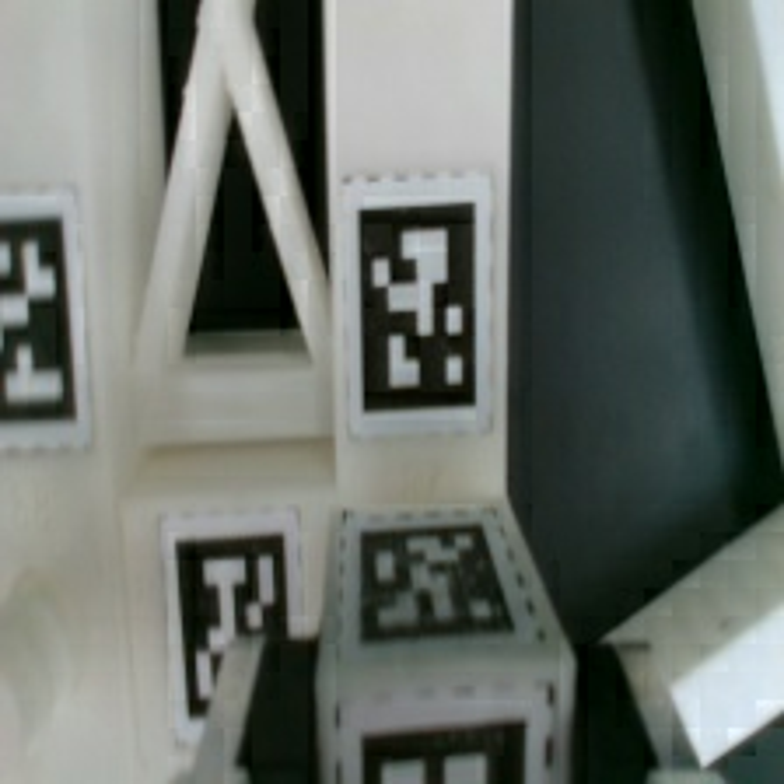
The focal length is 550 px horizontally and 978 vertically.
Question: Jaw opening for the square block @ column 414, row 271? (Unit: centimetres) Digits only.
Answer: 2.3

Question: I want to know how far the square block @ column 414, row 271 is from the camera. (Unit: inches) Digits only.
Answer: 3.6

